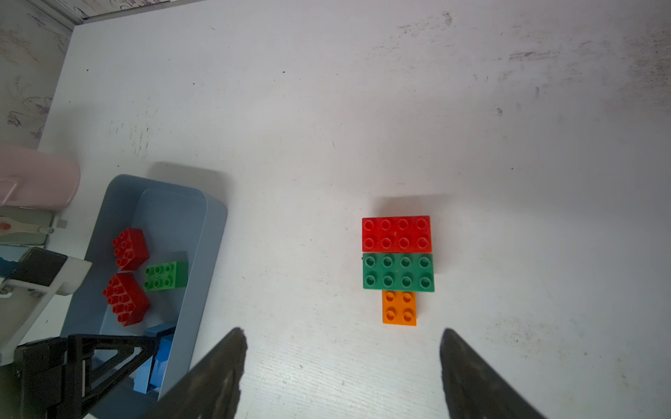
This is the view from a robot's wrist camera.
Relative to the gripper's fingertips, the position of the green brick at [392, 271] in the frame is higher.
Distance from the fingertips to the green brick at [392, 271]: 13.2 centimetres.
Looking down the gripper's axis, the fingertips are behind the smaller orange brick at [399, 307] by 10.2 centimetres.
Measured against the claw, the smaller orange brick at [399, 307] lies right.
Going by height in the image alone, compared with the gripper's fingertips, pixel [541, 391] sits lower.
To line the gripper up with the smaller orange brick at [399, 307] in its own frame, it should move 6.0 centimetres right and 9.4 centimetres down.
